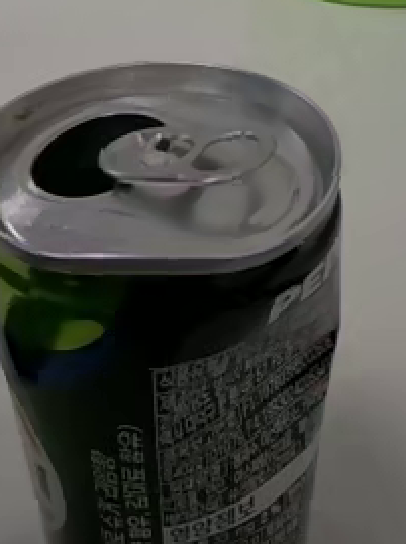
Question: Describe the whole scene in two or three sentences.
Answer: A dark drink can with a silver top stands on a plain, pale surface, and its mouth is open. Its side has Korean text and part of a brand name in light letters. A bit of something bright green shows at the top right edge of the photo.

Question: depth from camera for the spot at column 225, row 11
Report lengths in centimetres.
Answer: 39.5 cm

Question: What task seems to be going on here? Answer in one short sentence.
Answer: The camera seems to be moving in on a drink can, perhaps to pick it up.

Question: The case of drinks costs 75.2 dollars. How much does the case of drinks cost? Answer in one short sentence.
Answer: The case of drinks costs 75.2 dollars.

Question: How far does the camera sit from the can at column 172, row 478, in centimetres?
Answer: 11.4 cm

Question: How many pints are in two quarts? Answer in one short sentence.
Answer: There are four pints in two quarts.

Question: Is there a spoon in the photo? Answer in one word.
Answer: No

Question: Determine whether the spot at column 11, row 282 is located at a distance greater than 20 cm from the camera.
Answer: no

